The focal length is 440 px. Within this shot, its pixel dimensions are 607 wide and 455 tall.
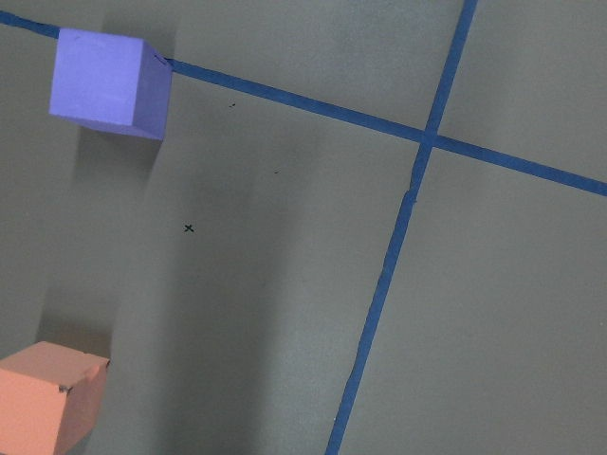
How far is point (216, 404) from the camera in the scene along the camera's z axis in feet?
1.195

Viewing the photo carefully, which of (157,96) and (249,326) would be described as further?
(249,326)

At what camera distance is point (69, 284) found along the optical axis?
1.196ft

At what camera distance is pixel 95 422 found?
365 mm

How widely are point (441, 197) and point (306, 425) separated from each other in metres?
0.217

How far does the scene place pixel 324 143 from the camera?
0.355 metres

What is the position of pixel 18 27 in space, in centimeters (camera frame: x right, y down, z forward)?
(-23.6, -16.4, 35.9)

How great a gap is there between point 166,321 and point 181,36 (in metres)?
0.234

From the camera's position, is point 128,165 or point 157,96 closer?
point 157,96

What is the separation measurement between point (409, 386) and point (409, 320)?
0.054 m

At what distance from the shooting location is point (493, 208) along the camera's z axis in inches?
13.88

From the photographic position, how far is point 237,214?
0.359 metres

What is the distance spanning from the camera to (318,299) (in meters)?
0.359

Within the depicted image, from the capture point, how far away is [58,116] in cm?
30.4

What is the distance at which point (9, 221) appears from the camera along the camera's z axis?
36.4cm

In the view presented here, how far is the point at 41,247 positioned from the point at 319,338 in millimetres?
243

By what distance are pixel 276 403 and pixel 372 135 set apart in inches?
9.20

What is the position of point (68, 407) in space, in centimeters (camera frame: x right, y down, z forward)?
(-16.7, 12.9, 31.0)

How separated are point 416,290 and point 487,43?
0.675 ft

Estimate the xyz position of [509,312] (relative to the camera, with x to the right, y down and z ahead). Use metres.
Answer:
(0.166, 0.070, 0.355)

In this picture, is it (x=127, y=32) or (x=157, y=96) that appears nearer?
(x=157, y=96)
